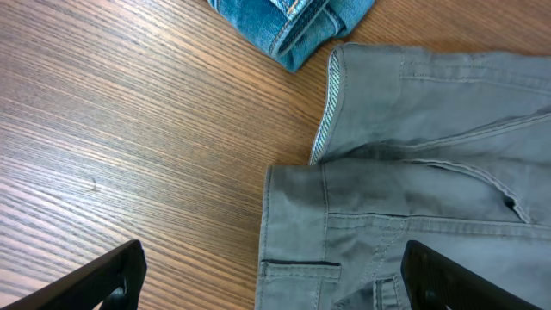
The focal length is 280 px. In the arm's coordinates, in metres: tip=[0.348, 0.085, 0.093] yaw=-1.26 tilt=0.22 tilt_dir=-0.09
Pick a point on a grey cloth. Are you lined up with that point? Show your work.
Grey cloth: pixel (427, 173)
Going straight down, the gripper lands at: (261, 165)
Gap right in the image ≈ 0.124 m
Gap up in the image ≈ -0.007 m
Image right, in the arm's axes = (cos(yaw), sin(yaw)) = (cos(-1.26), sin(-1.26)) = (0.306, -0.952)
Image up, in the arm's axes = (-sin(yaw), cos(yaw)) = (0.952, 0.306)
Move = gap right · image right + gap up · image up = 0.124 · (0.306, -0.952) + (-0.007) · (0.952, 0.306) = (0.031, -0.120) m
New position = tip + move = (0.348, 0.085) + (0.031, -0.120) = (0.379, -0.035) m
Distance to move = √(0.031² + (-0.120)²) = 0.124 m
Lined up (within 0.02 m)? 0.124 ≥ 0.02, so no
